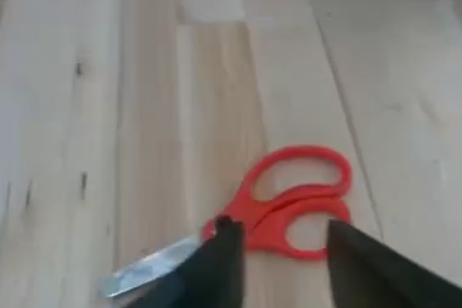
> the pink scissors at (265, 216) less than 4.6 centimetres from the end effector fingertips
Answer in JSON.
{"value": false}
